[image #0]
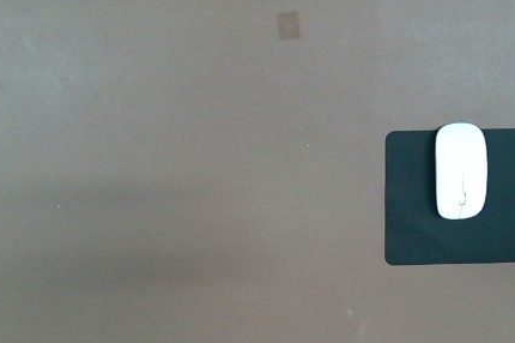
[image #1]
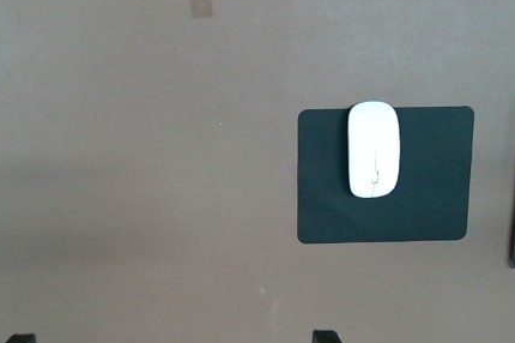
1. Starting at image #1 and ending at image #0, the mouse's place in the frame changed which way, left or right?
right
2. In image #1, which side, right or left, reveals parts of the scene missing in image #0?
right
